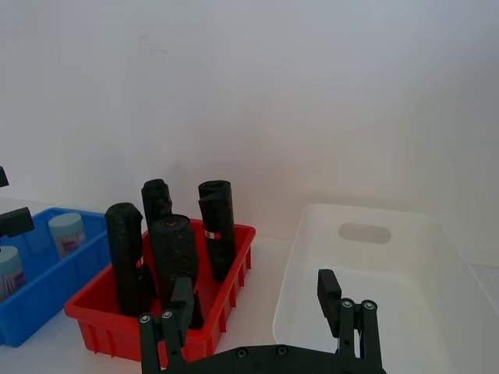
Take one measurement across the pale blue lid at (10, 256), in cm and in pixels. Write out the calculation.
Actual span ≈ 3.8 cm
Endpoints: (10, 246), (10, 273)
Apparent span = 273 - 246 = 27 px
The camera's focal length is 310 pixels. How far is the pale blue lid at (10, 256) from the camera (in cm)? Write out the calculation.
Distance = focal length × actual span / apparent span = 310 × 3.8 / 27 = 43.6 cm
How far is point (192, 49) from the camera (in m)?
0.532
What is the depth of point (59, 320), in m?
0.417
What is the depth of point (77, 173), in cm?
70.7
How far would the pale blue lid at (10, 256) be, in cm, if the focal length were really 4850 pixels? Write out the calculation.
Distance = focal length × actual span / apparent span = 4850 × 3.8 / 27 = 682.6 cm
